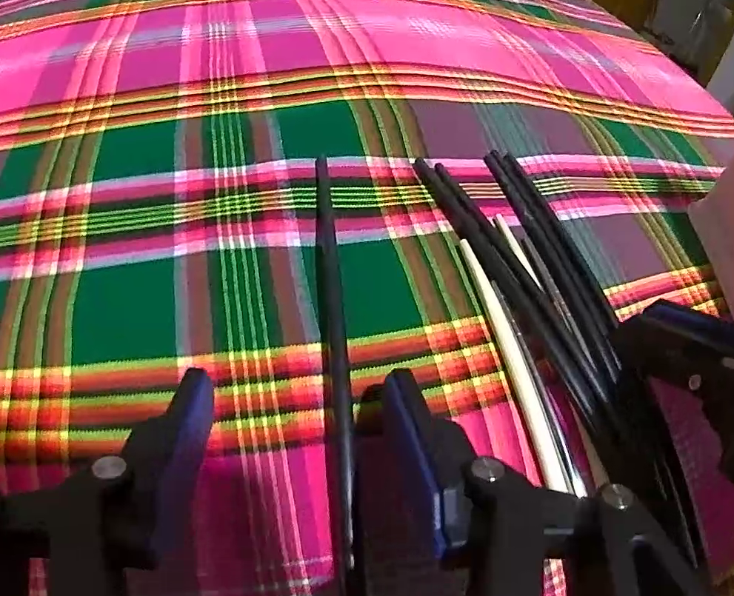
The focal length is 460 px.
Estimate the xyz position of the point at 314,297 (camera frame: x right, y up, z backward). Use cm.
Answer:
(-1.7, 0.0, -14.4)

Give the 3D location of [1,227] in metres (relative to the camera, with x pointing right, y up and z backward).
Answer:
(-0.136, 0.024, -0.129)

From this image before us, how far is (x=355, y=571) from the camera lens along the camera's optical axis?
10.4 centimetres

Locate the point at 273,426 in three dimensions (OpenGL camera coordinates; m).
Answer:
(-0.025, -0.036, -0.120)

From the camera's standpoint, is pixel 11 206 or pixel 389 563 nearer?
pixel 389 563

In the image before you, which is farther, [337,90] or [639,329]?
[337,90]

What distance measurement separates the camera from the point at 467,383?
139 millimetres

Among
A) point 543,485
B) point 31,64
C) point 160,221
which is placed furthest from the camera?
point 31,64

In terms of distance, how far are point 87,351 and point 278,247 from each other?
0.071m

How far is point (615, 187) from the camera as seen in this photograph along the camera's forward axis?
0.212 metres

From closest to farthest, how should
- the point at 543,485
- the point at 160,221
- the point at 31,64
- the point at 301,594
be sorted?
1. the point at 301,594
2. the point at 543,485
3. the point at 160,221
4. the point at 31,64

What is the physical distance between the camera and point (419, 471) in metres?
0.083

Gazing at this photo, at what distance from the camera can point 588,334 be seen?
154 mm

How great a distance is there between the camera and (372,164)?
179 millimetres

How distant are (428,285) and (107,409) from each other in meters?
0.109

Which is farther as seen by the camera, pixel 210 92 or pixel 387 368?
pixel 210 92

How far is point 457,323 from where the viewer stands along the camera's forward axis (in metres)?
0.149

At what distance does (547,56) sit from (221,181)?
264 mm

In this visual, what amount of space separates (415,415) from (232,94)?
0.544 feet

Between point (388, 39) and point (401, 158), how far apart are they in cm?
10.4

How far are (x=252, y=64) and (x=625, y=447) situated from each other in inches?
9.23

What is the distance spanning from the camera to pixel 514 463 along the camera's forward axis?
12.7cm

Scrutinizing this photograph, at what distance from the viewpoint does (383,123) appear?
0.192 m
